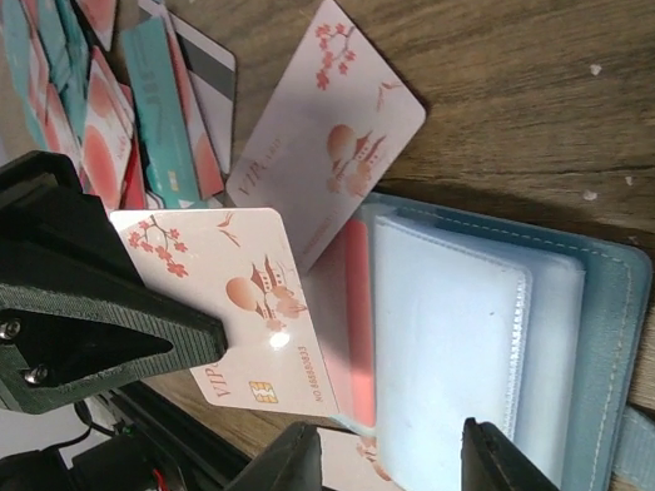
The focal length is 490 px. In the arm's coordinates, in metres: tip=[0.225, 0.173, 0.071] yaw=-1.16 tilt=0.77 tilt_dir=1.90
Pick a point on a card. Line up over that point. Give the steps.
Card: pixel (340, 118)
Where the gripper would land: (511, 363)
Offset right in the image ~ -0.071 m
Offset up in the image ~ 0.056 m
Image right, in the arm's axes = (cos(yaw), sin(yaw)) = (cos(-1.16), sin(-1.16)) = (0.399, -0.917)
Image up, in the arm's axes = (-sin(yaw), cos(yaw)) = (0.917, 0.399)
Move = offset right * image right + offset up * image up = -0.071 * (0.399, -0.917) + 0.056 * (0.917, 0.399) = (0.023, 0.087) m
New position = tip + move = (0.225, 0.173) + (0.023, 0.087) = (0.248, 0.260) m
Distance to move = sqrt(0.023**2 + 0.087**2) = 0.090 m
Lined up before moving (within 0.02 m)? 0.090 >= 0.02, so no
